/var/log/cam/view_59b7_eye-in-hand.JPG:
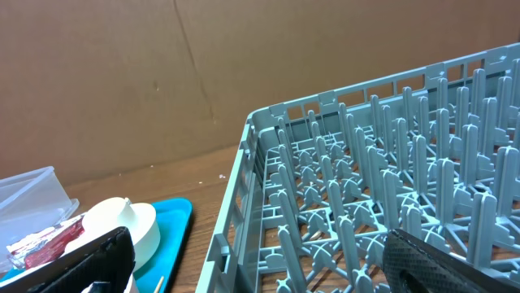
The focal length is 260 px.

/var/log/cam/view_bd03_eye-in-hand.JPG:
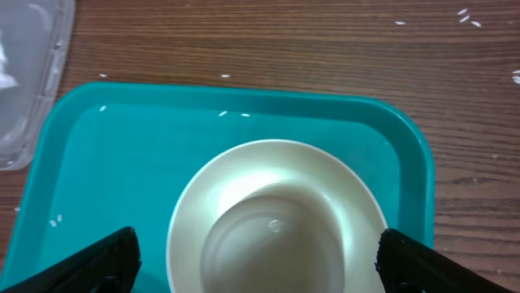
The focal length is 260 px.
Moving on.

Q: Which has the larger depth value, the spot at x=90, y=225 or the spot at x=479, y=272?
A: The spot at x=90, y=225.
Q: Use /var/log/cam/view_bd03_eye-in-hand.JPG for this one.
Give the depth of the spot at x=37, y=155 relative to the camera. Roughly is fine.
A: 220 mm.
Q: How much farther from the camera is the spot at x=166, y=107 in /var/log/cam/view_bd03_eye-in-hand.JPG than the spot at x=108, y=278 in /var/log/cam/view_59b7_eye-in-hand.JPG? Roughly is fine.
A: 142 mm.
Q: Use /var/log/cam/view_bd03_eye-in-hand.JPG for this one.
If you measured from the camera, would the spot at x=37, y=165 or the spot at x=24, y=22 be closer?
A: The spot at x=37, y=165.
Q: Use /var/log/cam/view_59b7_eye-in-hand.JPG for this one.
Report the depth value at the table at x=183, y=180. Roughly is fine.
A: 573 mm.
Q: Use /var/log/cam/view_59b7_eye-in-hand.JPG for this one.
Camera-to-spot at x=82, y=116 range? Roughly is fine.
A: 647 mm.
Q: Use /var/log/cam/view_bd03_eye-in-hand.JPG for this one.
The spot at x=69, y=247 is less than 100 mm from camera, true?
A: Nope.
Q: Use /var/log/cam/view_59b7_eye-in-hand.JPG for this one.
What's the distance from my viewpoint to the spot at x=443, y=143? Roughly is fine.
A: 352 mm.
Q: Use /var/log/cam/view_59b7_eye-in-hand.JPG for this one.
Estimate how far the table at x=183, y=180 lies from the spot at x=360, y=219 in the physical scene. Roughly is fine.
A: 383 mm.
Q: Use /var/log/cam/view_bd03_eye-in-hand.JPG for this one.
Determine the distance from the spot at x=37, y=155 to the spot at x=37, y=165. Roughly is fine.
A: 8 mm.
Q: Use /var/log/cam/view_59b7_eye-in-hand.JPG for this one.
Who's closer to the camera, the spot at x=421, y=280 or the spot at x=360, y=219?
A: The spot at x=421, y=280.
